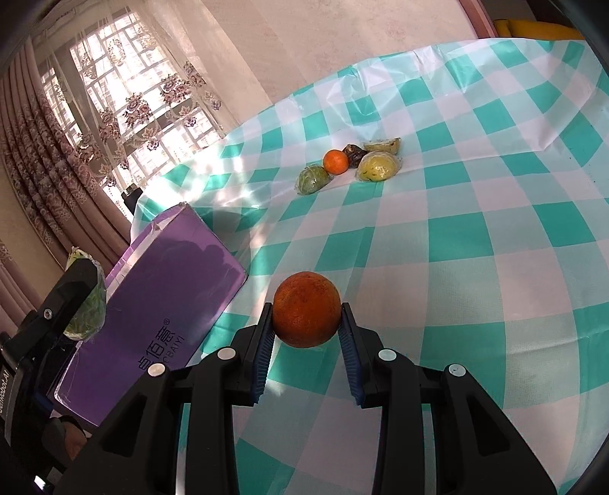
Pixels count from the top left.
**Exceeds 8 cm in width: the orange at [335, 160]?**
No.

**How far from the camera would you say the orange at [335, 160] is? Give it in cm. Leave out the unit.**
36.8

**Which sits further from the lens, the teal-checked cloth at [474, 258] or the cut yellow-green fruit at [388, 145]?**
cut yellow-green fruit

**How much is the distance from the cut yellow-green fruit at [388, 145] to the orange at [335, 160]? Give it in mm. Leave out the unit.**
94

